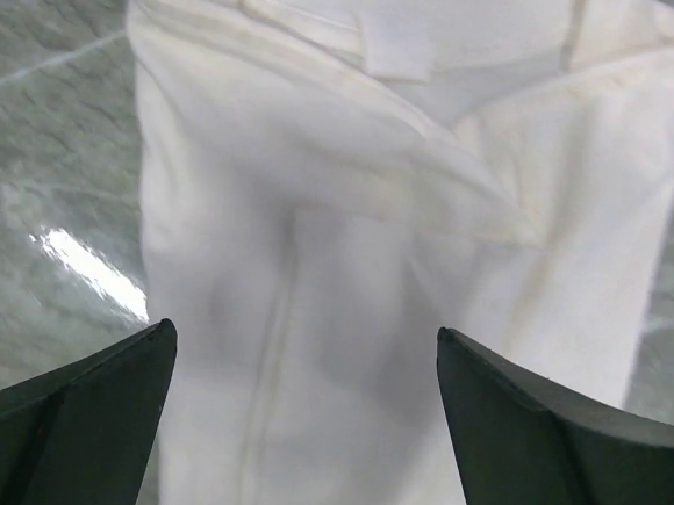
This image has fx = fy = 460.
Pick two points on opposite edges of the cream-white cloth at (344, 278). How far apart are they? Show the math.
Actual size: about 24.5 cm
Edges: (149, 278), (651, 278)
Apparent size = 651 - 149 = 502 px
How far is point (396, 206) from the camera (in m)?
0.202
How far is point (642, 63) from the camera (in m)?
0.201
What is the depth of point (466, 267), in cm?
21.3
